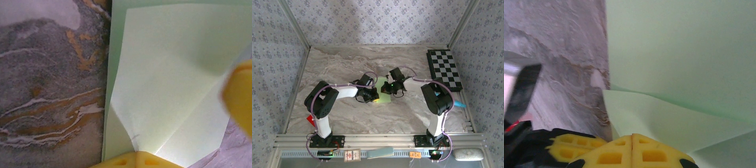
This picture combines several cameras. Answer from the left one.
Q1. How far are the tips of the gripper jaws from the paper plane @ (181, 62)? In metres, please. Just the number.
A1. 0.049

